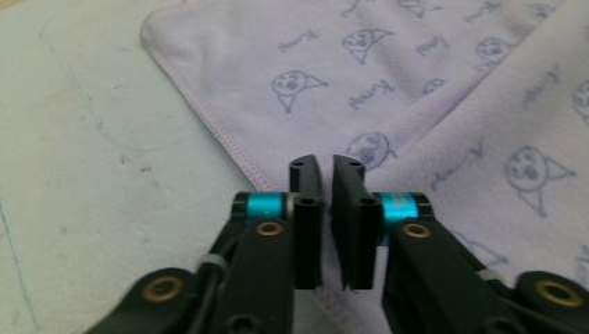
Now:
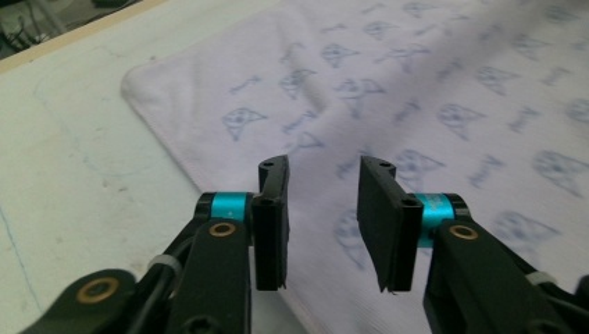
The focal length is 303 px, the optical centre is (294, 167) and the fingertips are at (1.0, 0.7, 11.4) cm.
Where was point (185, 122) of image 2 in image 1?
[222, 83]
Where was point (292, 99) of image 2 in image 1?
[360, 64]
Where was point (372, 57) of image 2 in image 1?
[462, 14]
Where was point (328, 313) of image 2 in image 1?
out of view
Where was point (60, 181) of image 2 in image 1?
[68, 151]
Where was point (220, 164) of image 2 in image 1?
[268, 141]
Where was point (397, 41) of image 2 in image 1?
out of view
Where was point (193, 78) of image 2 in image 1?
[231, 29]
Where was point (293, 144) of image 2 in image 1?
[363, 121]
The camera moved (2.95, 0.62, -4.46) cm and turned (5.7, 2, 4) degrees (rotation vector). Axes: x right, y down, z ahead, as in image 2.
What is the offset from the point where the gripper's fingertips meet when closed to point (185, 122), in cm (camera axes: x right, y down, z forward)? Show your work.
In image 1: (222, 83)
Lens distortion: small
With the camera's turn undone = (222, 83) rotated by (-5.7, -2, -4) degrees = (208, 120)
Shift in x = 208 - 185 = 23 px
Pixels from centre = 208 - 294 = -86 px
Depth = (focal length * move right - pixels from centre * move ahead) / shift = (303 * 2.95 - (-86) * (-4.46)) / 23 = (893.85 - 383.56) / 23 = 510.29 / 23 = 22.2 cm
Right of the camera = (x - centre x) * depth / focal length = (185 - 294) * 22.2 / 303 = -8.0 cm
Down from the camera = (y - centre y) * depth / focal length = (122 - 167) * 22.2 / 303 = -3.3 cm
From the fingertips = (right, down, depth) - fingertips = (-8.0, -3.3, 22.2) - (1.0, 0.7, 11.4) = (-9.0, -4.0, 10.8) cm
If I closed now, would that point be between the fingertips? no
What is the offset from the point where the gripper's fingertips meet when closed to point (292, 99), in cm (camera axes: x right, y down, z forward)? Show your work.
In image 1: (360, 64)
Lens distortion: small
With the camera's turn undone = (360, 64) rotated by (-5.7, -2, -4) degrees = (341, 93)
Shift in x = 341 - 292 = 49 px
Pixels from centre = 341 - 294 = 47 px
Depth = (focal length * move right - pixels from centre * move ahead) / shift = (303 * 2.95 - 47 * (-4.46)) / 49 = (893.85 - (-209.62)) / 49 = 1103.47 / 49 = 22.5 cm
Right of the camera = (x - centre x) * depth / focal length = (292 - 294) * 22.5 / 303 = -0.1 cm
Down from the camera = (y - centre y) * depth / focal length = (99 - 167) * 22.5 / 303 = -5.0 cm
From the fingertips = (right, down, depth) - fingertips = (-0.1, -5.0, 22.5) - (1.0, 0.7, 11.4) = (-1.1, -5.7, 11.1) cm
If I closed now, would that point be between the fingertips? no
